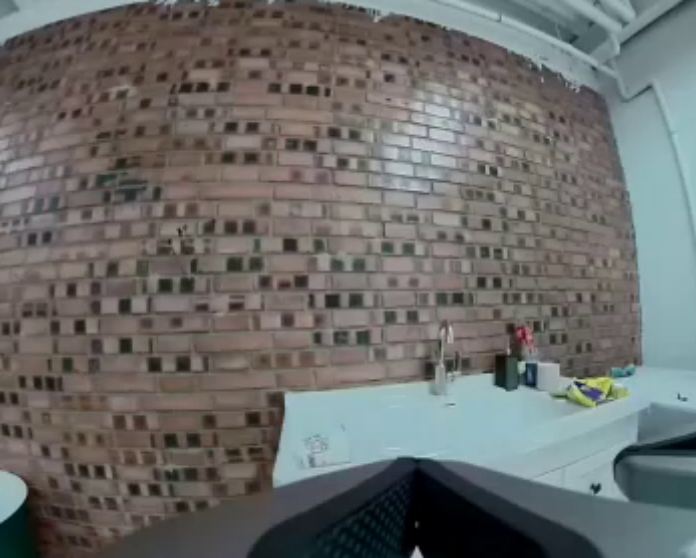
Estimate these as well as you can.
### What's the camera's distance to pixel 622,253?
I'd say 1263 mm.

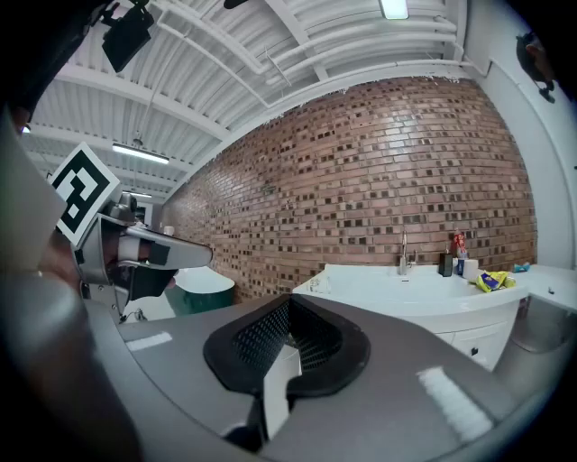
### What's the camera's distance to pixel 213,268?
I'd say 1768 mm.

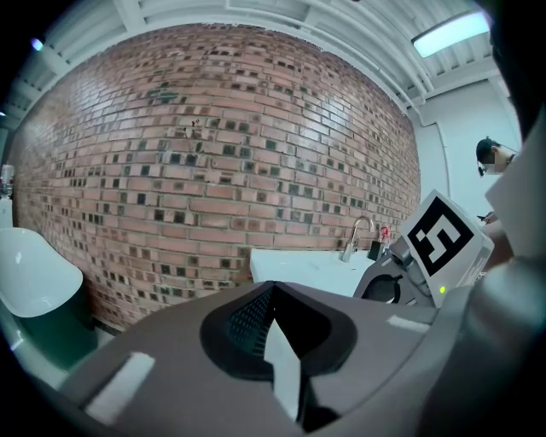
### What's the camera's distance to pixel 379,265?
I'd say 145 mm.

